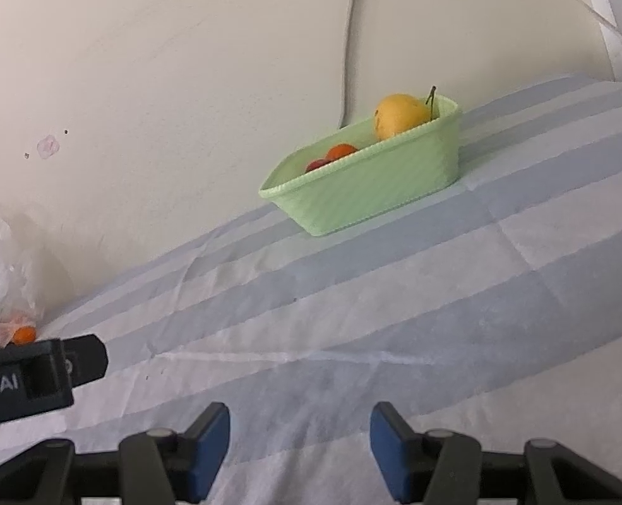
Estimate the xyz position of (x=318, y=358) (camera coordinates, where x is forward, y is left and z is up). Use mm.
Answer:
(236, -4, -54)

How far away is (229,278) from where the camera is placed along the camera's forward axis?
1.287 ft

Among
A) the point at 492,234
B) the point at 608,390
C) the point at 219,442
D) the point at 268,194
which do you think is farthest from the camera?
the point at 268,194

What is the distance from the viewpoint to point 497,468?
0.081 metres

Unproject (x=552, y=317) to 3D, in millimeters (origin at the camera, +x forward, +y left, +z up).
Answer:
(181, -104, -25)

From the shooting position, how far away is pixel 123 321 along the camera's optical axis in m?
0.434

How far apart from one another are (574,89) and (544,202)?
10.73 inches

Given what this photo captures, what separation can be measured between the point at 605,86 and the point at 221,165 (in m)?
0.468

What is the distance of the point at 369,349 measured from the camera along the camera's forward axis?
22.2 centimetres

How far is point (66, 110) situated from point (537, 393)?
62.1cm

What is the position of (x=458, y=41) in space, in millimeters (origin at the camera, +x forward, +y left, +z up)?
(515, -179, 262)

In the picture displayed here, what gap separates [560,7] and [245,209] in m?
0.501

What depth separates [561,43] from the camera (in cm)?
50.5

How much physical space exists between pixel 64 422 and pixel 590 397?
1.113 ft

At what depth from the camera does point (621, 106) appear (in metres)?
0.336

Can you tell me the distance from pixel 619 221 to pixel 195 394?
10.06 inches

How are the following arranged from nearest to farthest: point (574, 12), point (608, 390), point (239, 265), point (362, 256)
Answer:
point (608, 390), point (362, 256), point (239, 265), point (574, 12)

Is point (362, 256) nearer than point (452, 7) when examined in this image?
Yes

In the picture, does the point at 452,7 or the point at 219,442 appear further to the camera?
the point at 452,7

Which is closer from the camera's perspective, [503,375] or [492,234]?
[503,375]

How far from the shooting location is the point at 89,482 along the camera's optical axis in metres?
0.078

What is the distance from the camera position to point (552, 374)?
15.7 cm

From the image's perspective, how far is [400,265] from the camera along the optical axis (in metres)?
0.279
